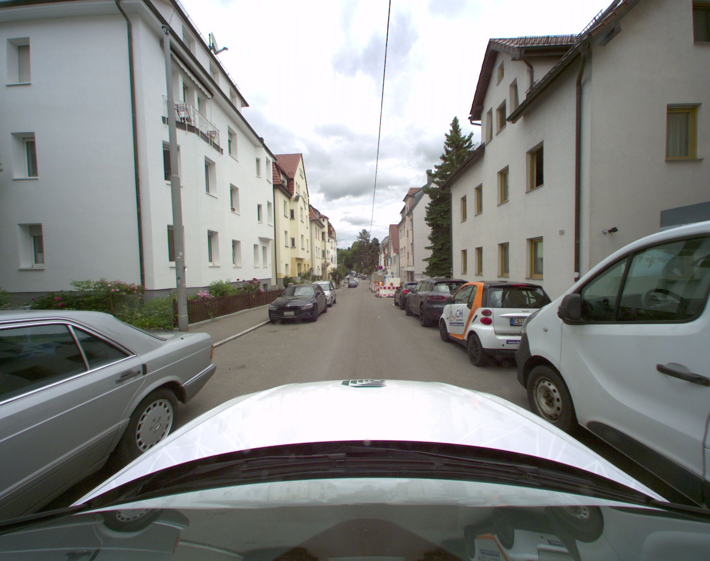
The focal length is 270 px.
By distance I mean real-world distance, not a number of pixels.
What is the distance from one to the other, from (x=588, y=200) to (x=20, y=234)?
18117 mm

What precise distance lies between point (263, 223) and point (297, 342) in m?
14.7

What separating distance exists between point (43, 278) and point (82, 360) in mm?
11734

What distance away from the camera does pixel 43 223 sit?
954 centimetres

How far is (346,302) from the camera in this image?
1978 cm

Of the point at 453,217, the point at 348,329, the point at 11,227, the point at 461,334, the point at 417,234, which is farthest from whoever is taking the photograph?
the point at 417,234

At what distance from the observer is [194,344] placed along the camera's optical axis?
303 centimetres

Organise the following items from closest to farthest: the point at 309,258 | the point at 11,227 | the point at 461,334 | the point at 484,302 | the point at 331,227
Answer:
the point at 484,302, the point at 461,334, the point at 11,227, the point at 309,258, the point at 331,227

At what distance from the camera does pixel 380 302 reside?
61.1ft

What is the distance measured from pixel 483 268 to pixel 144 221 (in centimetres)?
1386

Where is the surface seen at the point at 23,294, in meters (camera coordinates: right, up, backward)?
(-12.19, -0.54, -9.64)

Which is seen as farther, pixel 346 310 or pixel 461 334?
pixel 346 310

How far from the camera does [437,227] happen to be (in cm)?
2344

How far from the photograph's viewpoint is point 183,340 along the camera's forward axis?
115 inches

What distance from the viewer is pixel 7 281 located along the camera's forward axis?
961 cm

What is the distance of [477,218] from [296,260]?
21678 mm

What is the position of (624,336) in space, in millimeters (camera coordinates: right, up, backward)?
(1925, -417, -1934)

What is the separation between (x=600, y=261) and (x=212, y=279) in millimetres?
12956

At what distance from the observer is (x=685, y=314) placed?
5.15 feet

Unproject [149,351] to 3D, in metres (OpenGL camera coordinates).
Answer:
(-1.93, -0.65, -2.44)

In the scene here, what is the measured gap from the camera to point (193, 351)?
2.99 metres

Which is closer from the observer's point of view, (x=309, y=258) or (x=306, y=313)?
(x=306, y=313)
